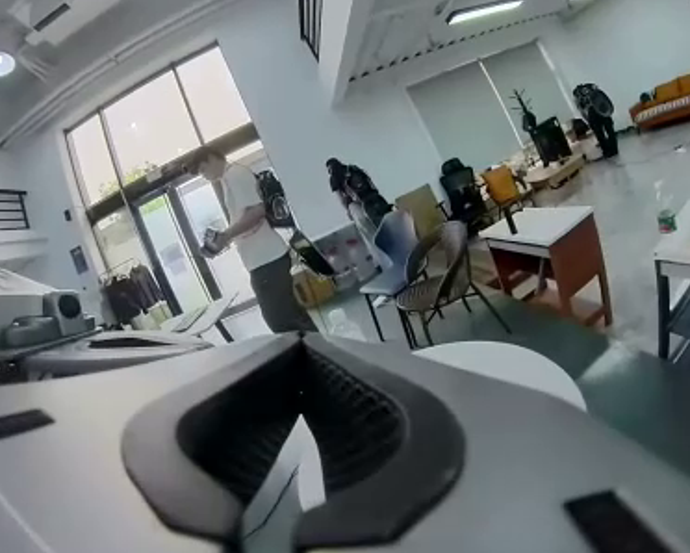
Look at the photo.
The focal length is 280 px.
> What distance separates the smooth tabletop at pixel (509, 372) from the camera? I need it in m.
I'd say 0.55 m.
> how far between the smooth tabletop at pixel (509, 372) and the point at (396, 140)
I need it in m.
They're about 4.20 m apart.
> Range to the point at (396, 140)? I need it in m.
4.02 m from the camera.
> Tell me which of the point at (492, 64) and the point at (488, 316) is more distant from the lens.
The point at (492, 64) is farther.
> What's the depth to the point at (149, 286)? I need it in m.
Roughly 4.13 m from the viewpoint.
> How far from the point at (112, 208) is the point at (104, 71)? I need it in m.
Best guess: 2.47 m.
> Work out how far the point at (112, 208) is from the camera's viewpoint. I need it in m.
Somewhere near 3.96 m.
